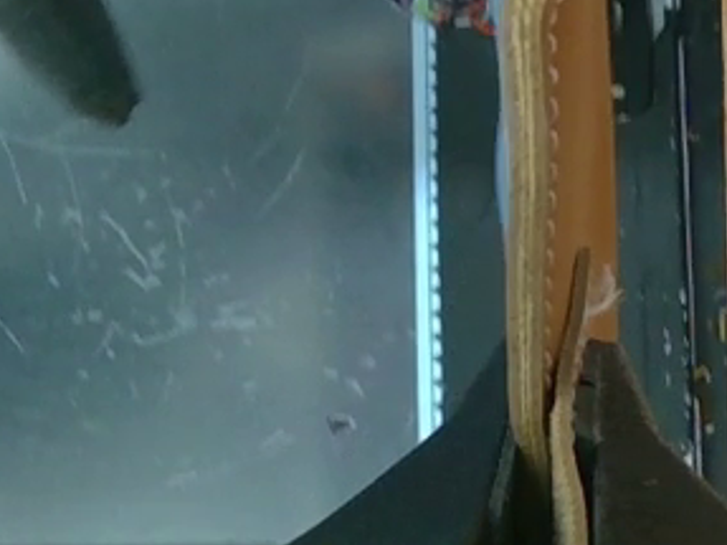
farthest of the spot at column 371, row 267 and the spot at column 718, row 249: the spot at column 371, row 267
